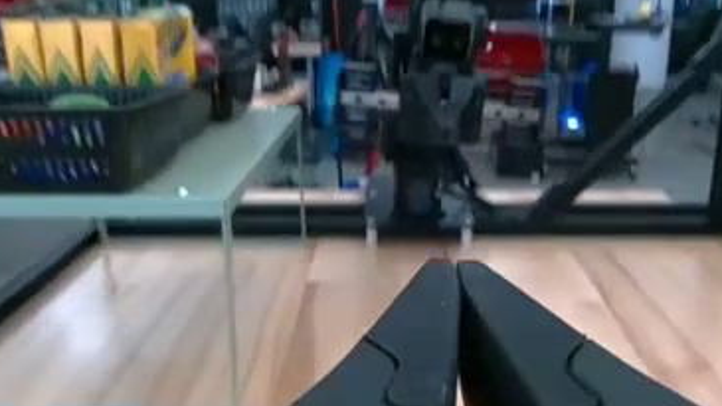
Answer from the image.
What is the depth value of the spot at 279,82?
Approx. 233.9 centimetres

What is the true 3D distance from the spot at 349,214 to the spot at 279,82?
Approx. 166.1 centimetres

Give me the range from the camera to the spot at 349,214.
Approx. 76.5 centimetres

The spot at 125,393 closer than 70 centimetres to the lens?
Yes

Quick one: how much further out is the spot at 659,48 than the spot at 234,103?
Approx. 319.8 centimetres

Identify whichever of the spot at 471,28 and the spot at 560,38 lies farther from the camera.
The spot at 560,38

